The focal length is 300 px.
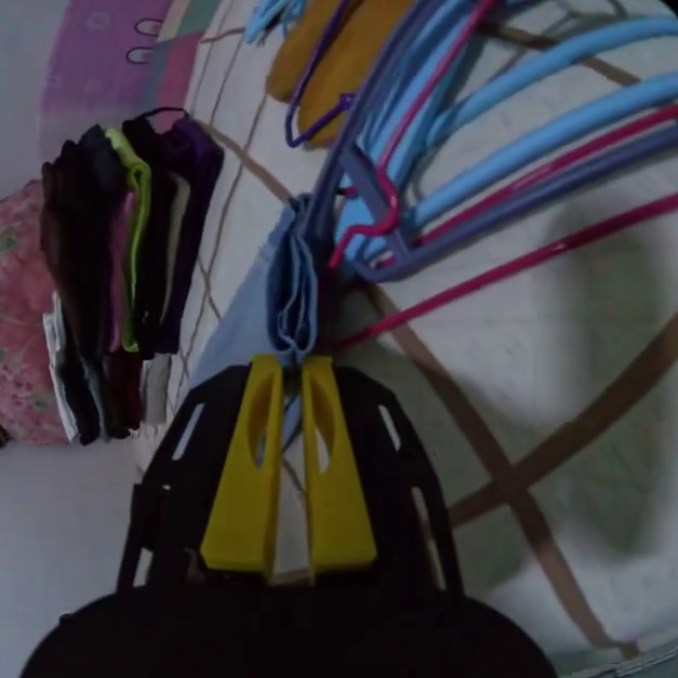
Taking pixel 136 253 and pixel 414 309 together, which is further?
pixel 136 253

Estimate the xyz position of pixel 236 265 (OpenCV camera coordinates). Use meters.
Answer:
(-0.146, -0.111, 0.427)

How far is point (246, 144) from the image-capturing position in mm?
404

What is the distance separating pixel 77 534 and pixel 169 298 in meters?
1.364

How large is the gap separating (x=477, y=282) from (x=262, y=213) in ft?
0.943

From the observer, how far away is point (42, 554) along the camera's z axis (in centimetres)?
71.8

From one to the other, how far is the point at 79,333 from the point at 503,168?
0.714 m

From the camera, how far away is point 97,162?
0.376 meters

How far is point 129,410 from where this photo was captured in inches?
30.08

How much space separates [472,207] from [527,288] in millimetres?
59

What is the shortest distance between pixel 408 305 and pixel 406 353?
0.035 meters

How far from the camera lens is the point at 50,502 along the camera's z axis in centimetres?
90.6

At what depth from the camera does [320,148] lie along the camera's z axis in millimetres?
287

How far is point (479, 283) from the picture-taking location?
185 millimetres

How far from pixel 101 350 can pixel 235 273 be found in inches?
15.97

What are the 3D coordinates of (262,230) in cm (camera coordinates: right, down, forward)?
(-9.3, -14.0, 37.3)

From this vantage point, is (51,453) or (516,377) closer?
(516,377)

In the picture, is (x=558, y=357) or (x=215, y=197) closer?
(x=558, y=357)

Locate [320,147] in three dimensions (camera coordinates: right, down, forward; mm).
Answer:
(-13, -195, 283)

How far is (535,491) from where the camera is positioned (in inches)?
5.96

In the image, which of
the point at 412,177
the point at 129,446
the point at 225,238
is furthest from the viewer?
the point at 129,446

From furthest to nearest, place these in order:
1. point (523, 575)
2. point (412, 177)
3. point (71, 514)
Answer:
point (71, 514) > point (412, 177) > point (523, 575)

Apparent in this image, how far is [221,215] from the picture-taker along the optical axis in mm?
473
